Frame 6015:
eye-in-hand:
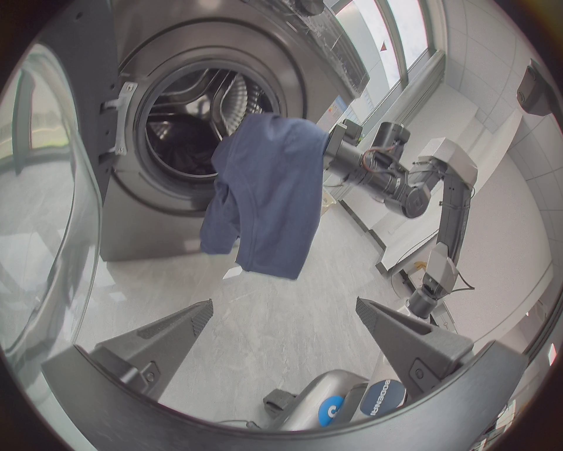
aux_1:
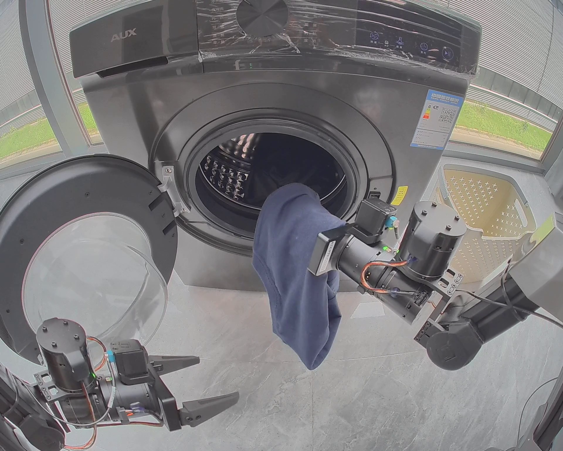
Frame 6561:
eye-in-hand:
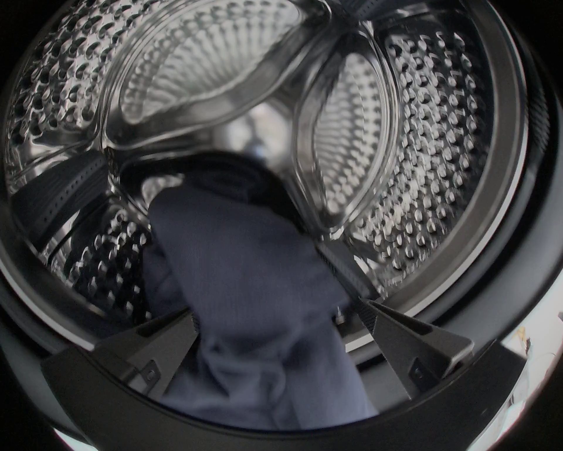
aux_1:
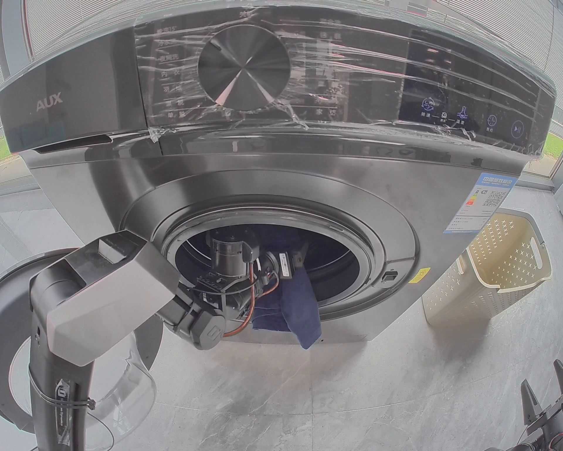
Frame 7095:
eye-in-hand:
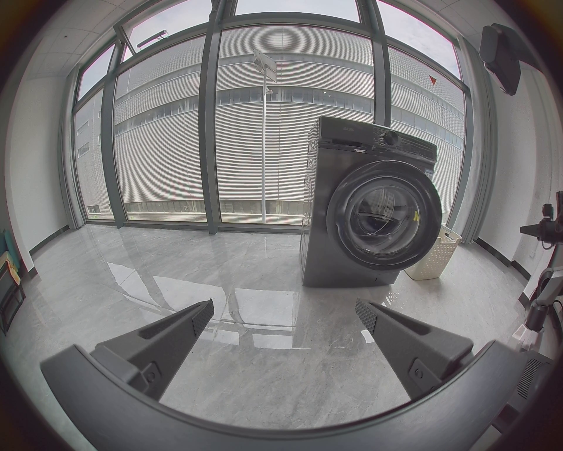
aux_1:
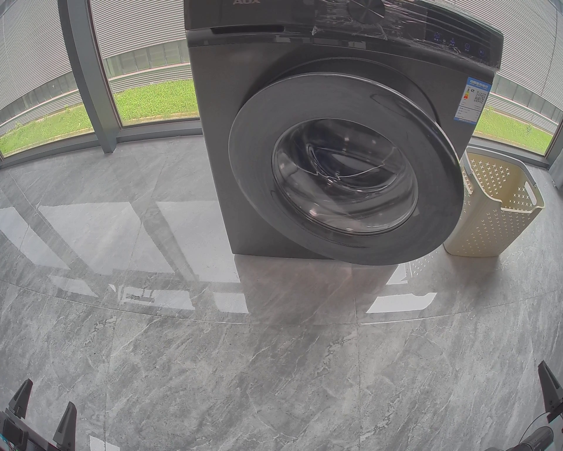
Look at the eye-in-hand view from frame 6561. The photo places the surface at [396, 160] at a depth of 9.3 inches.
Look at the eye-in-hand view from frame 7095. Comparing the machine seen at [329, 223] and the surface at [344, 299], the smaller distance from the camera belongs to the machine seen at [329, 223].
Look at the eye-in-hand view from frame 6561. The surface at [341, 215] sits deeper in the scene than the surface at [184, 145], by 6.0 inches.
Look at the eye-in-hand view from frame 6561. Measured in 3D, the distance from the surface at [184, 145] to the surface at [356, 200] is 12.4 inches.
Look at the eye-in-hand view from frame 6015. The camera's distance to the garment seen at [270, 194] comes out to 8.3 inches.
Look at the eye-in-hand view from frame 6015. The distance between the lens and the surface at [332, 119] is 14.6 inches.
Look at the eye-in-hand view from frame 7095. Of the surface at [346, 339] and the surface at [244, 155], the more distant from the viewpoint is the surface at [244, 155].
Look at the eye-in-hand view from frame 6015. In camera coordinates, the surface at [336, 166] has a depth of 8.1 inches.
